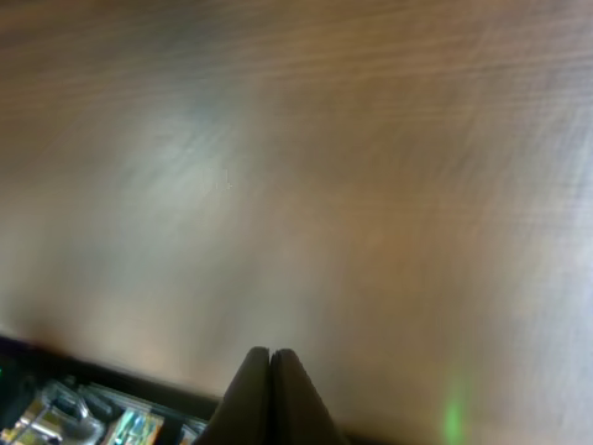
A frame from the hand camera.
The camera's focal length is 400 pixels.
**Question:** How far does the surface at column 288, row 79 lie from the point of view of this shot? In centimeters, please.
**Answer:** 9 cm

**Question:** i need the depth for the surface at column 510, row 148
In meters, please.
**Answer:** 0.09 m

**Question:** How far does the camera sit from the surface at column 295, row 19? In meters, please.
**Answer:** 0.08 m

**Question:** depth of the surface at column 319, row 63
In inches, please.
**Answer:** 4 in

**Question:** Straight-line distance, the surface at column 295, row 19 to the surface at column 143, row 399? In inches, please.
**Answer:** 15 in

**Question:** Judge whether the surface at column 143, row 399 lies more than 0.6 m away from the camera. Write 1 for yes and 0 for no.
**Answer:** 0

